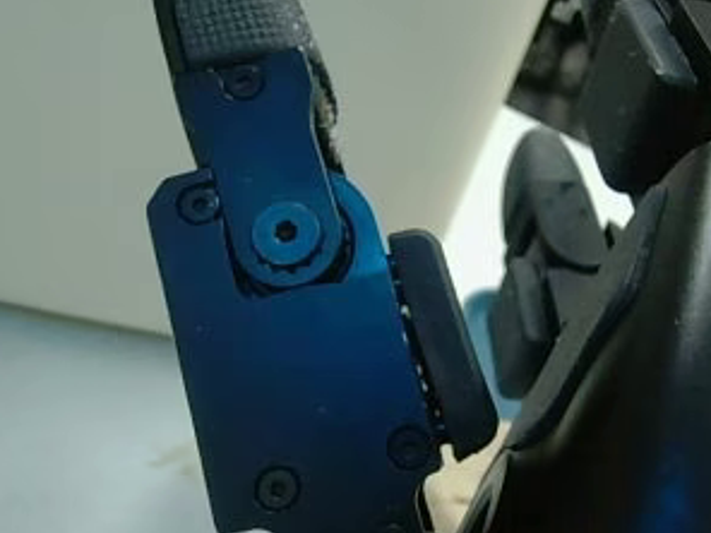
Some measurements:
What's the z-distance of the spot at (32, 250) from the camera in centimeters?
Roughly 20.9 centimeters.
The spot at (265, 337) — depth in centimeters?
It's 7.3 centimeters away.
Guess how far the spot at (383, 430) is from the lens. (Unit: centimeters)
Maybe 7.1 centimeters.
What distance separates the spot at (337, 382) from the spot at (392, 104) in centimeters?
Approximately 13.7 centimeters.
Depth estimate for the spot at (337, 382), please. (Unit: centimeters)
It's about 7.2 centimeters away.
If I'm looking through this camera, how far away is the spot at (392, 104) in centimeters?
Estimated at 19.7 centimeters.
If you stretched a string from the spot at (205, 298) straight to the spot at (383, 430), how long would it be in centimeters?
They're about 2.2 centimeters apart.
